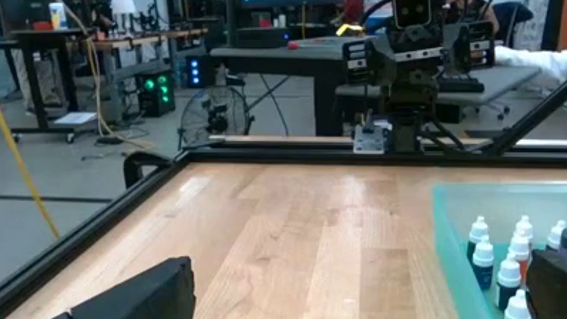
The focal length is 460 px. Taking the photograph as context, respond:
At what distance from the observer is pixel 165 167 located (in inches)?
29.09

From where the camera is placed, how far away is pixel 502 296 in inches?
14.35

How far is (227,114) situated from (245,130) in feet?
0.654

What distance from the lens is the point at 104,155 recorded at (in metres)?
3.881

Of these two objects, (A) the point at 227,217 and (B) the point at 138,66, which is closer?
(A) the point at 227,217

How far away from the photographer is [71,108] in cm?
474.0

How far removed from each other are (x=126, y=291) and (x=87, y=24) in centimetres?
482.1

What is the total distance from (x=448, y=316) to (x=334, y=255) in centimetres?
14.1

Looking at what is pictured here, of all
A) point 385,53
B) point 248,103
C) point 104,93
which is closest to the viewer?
point 385,53

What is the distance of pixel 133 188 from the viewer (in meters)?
0.666

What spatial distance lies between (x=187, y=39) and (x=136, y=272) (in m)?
5.681

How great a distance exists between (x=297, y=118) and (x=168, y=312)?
11.554ft

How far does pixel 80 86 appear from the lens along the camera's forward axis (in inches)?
189.96

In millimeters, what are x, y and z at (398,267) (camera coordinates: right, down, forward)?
(115, 108, 451)

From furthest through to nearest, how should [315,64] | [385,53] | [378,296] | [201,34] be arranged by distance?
[201,34], [315,64], [385,53], [378,296]

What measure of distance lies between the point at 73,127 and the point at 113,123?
1.377 ft

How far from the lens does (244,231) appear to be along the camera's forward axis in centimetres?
54.9

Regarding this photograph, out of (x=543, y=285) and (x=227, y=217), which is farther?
(x=227, y=217)

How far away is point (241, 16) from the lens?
1.295 metres

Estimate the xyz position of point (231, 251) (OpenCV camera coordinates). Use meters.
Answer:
(-0.056, 0.101, 0.504)

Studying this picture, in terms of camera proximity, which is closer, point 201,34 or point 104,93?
point 104,93

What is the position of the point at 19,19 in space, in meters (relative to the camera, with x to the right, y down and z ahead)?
(-2.148, -1.140, 3.954)

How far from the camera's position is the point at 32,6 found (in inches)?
158.04
